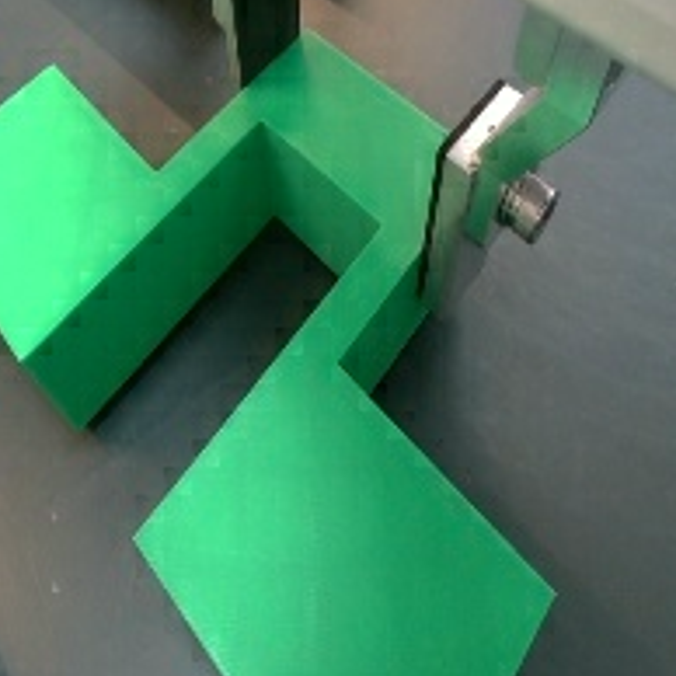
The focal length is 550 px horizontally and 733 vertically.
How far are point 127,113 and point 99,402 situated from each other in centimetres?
8.9

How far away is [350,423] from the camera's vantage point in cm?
11.9

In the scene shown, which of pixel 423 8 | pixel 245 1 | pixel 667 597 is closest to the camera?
pixel 667 597

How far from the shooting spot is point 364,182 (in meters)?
0.145

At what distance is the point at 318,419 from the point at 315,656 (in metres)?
0.035

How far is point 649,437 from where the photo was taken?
140 millimetres

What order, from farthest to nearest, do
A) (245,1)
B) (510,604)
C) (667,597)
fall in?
(245,1) → (667,597) → (510,604)

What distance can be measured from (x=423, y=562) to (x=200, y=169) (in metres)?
0.097

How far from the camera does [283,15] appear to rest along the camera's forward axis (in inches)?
6.30

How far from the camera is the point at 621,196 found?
0.170 meters

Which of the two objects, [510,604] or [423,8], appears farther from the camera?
[423,8]

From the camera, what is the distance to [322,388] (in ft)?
0.402

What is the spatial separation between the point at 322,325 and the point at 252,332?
3.4cm

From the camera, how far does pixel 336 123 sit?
15.4cm

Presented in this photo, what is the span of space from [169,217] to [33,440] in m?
0.059

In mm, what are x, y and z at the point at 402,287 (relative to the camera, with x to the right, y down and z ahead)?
(16, -10, 137)

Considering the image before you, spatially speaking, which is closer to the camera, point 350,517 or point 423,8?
point 350,517

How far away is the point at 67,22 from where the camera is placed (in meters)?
0.216

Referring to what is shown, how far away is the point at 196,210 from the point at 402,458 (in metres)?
0.080

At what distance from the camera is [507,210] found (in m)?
0.117

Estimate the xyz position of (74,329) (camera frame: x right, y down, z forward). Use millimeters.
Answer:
(-67, -2, 137)

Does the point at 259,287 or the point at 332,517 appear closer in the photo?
the point at 332,517

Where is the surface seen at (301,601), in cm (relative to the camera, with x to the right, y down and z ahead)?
(-0.7, 3.8, 10.5)
